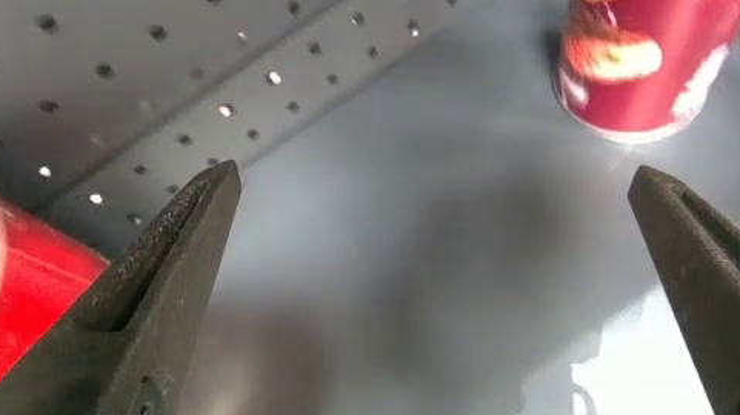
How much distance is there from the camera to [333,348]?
0.222 metres

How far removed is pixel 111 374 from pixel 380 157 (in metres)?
0.192

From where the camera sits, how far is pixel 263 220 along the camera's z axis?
25.9cm

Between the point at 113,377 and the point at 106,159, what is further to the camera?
the point at 106,159

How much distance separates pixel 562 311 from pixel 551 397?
0.034 m

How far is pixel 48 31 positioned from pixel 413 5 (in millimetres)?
157

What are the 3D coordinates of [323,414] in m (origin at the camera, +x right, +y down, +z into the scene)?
(-0.019, 0.085, 0.212)

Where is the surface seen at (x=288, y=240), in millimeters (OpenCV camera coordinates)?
(-39, 16, 250)

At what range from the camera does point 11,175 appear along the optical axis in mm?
217

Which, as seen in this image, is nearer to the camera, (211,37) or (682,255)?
(682,255)

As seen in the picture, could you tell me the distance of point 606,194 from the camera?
8.53 inches

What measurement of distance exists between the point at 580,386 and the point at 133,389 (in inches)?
6.58

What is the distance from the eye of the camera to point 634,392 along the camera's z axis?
185mm

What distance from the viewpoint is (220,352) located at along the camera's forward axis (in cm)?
23.6

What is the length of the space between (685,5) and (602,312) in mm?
114

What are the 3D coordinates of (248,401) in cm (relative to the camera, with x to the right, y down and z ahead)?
(-5.2, 8.4, 22.3)

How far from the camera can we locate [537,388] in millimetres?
195

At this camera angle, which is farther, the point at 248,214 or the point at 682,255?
the point at 248,214

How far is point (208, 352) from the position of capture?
237 mm

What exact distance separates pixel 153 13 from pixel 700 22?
0.194 m

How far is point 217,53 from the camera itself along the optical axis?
223 millimetres
